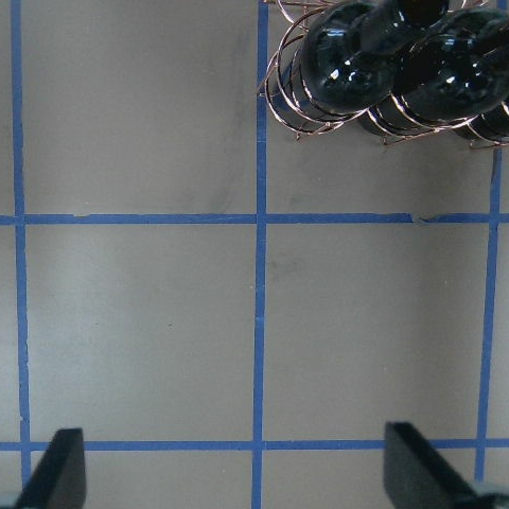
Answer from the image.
(1) In which direction and by how much should the end effector translate sideways to align with the bottle at (x=341, y=71) (m)? Leave out the unit. Positive means right.
Solution: 0.083
(2) Robot self-check: advance 0.37 meters in gripper direction; still short of the bottle at (x=341, y=71)?
Solution: no
(3) camera image wise should i go up or down to be aiming at the bottle at (x=341, y=71)
Solution: up
